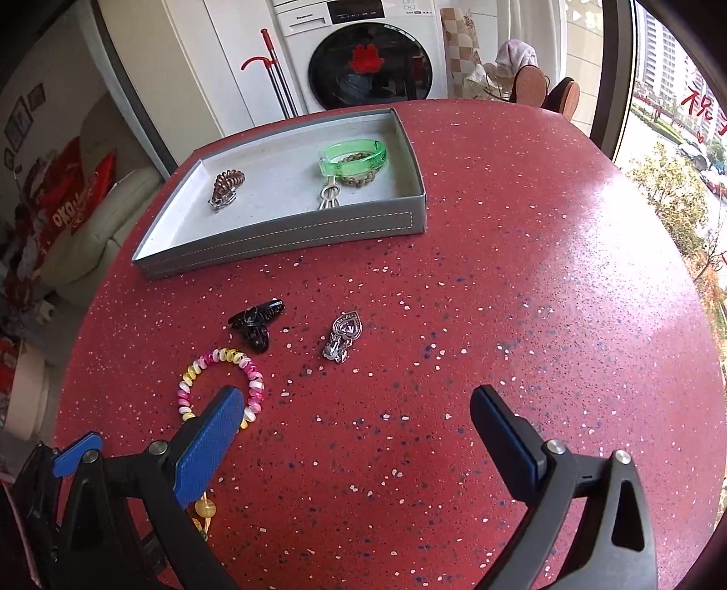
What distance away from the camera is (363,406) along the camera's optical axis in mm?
148

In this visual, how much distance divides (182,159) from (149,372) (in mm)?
1065

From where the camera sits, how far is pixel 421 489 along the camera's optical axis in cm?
11.9

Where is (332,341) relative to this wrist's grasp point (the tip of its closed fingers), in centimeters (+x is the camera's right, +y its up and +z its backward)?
(-1.5, 1.8, -3.7)

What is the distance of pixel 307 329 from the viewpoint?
181mm

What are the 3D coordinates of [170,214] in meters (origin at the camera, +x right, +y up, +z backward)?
(-0.232, 0.119, -0.279)

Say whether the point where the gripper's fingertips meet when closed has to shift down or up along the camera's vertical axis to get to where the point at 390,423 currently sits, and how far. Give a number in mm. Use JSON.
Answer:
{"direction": "down", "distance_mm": 24}

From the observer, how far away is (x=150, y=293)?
0.241 meters

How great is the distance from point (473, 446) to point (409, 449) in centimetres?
3.4

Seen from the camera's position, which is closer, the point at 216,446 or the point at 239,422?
the point at 216,446

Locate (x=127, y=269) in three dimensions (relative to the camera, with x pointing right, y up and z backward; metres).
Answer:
(-0.315, 0.056, -0.287)

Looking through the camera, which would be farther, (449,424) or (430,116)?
(430,116)

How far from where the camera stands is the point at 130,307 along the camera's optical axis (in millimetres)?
240

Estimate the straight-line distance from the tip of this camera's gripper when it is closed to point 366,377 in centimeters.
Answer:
2.8

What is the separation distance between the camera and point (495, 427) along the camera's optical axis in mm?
82

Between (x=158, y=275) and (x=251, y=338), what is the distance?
16.6 centimetres

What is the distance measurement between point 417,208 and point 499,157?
170mm

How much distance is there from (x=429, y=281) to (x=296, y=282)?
3.75 inches

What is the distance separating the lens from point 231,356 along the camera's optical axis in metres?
0.174

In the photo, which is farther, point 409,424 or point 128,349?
point 128,349

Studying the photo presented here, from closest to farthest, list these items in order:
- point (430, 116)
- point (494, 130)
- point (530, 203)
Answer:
point (530, 203), point (494, 130), point (430, 116)

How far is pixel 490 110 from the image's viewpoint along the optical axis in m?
0.326

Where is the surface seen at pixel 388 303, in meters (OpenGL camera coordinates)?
(0.021, 0.004, -0.180)

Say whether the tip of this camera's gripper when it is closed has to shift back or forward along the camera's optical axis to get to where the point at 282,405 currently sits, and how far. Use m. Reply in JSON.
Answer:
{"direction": "forward", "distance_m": 0.027}

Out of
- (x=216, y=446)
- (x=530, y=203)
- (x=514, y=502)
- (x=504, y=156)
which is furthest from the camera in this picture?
(x=504, y=156)

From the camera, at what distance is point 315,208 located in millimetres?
240

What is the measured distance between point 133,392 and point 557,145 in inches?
22.21
